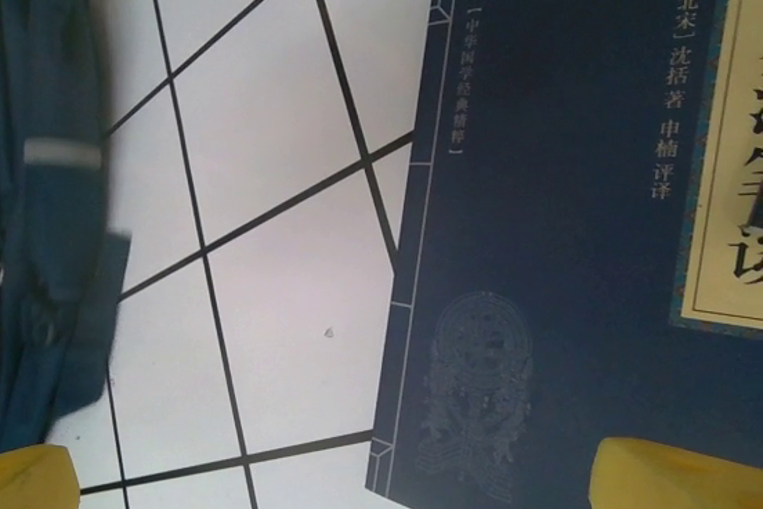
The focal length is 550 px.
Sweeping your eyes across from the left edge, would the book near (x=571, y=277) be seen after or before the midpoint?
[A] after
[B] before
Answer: [A] after
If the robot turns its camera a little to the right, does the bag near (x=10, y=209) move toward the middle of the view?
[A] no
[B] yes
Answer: [A] no
